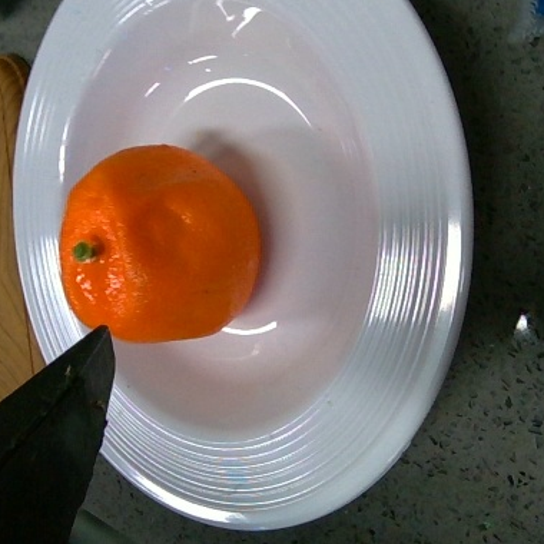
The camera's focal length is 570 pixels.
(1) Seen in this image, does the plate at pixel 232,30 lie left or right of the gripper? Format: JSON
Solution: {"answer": "left"}
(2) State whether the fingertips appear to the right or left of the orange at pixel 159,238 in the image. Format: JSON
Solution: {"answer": "right"}
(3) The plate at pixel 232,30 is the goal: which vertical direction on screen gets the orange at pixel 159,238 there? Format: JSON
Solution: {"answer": "up"}
